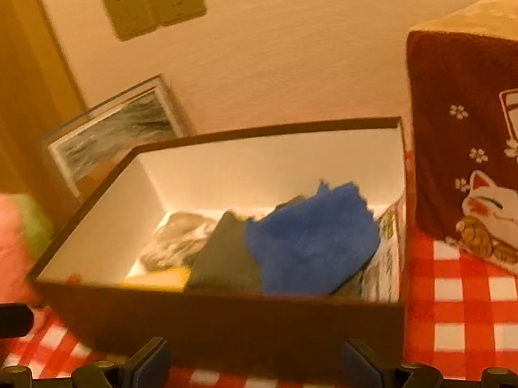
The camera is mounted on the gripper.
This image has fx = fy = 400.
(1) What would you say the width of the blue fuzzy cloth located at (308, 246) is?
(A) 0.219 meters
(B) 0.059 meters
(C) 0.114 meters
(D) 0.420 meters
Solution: C
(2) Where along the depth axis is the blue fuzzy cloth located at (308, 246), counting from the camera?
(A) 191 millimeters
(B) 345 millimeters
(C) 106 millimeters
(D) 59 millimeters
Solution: B
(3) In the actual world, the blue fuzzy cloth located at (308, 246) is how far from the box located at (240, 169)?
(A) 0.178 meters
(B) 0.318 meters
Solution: A
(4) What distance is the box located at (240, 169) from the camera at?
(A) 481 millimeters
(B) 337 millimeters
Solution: A
